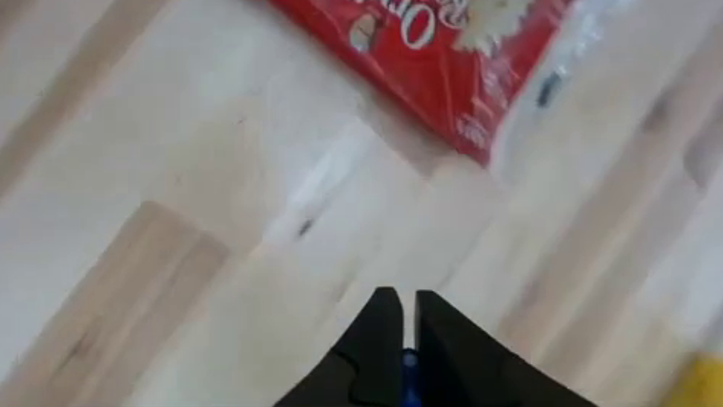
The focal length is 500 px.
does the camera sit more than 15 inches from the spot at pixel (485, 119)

No

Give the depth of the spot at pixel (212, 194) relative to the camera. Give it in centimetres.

18.5 centimetres

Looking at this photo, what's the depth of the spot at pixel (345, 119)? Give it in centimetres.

20.1 centimetres

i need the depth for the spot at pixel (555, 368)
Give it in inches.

11.4 inches

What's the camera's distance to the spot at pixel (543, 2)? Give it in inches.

8.3 inches

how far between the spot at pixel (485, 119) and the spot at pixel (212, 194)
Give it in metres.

0.116 metres

